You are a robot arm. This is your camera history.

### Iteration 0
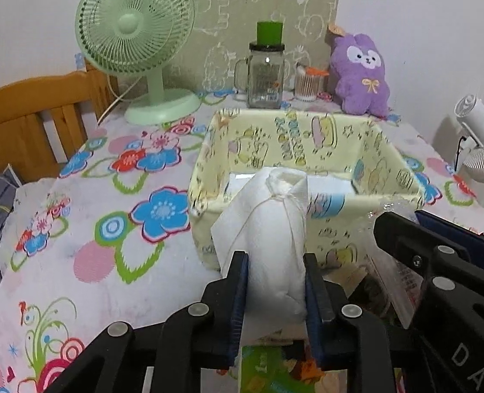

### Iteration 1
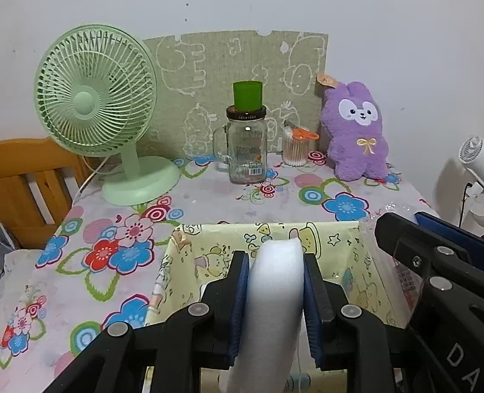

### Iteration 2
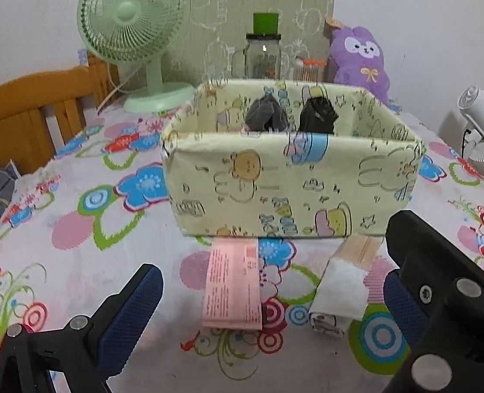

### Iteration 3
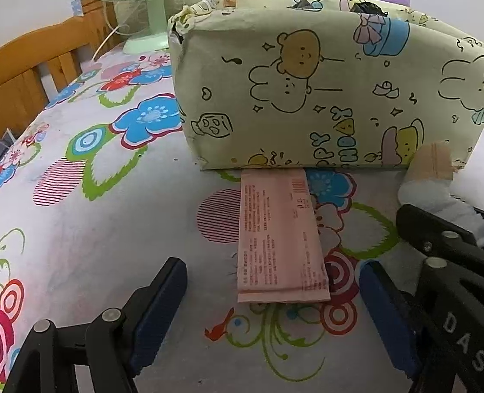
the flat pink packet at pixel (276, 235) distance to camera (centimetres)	12.4
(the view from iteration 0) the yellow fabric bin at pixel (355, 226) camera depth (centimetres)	20.1
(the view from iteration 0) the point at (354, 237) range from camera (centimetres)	21.1
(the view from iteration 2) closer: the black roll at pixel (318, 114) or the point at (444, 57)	black roll at pixel (318, 114)
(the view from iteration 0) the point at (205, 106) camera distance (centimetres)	56.7
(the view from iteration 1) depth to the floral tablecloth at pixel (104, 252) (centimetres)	37.1
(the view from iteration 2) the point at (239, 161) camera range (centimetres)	17.5
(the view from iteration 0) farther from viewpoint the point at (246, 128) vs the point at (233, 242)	point at (246, 128)
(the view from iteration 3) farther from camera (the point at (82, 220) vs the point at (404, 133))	point at (82, 220)
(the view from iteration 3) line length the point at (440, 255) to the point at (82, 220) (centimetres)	19.5
